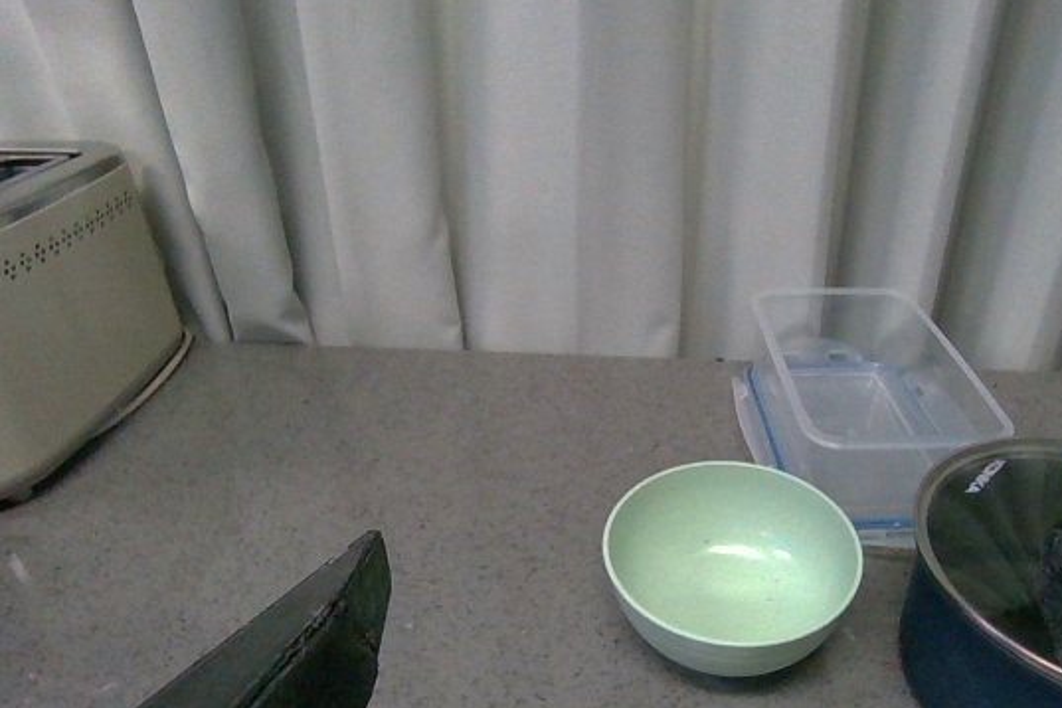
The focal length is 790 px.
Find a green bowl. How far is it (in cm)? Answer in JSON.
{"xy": [732, 560], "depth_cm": 47.3}
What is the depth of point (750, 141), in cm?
61.2
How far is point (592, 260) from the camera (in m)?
0.655
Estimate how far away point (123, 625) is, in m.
0.443
